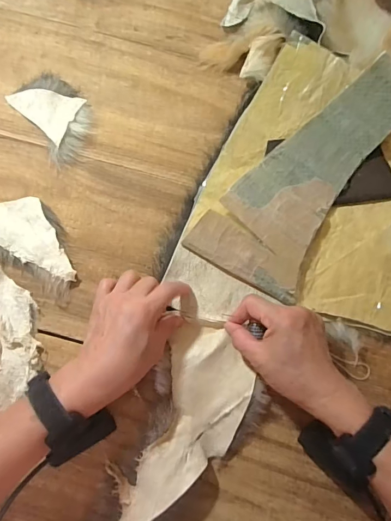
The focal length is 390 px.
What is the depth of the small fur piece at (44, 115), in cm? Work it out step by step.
Edge pixels: (19, 87), (75, 160)
Physical size ≈ 11.8 cm
Apparent size = sqrt((75 - 19)^2 + (160 - 87)^2) = 92 px
Depth = focal length * physical size / apparent size = 390 * 11.8 / 92 = 50.0 cm
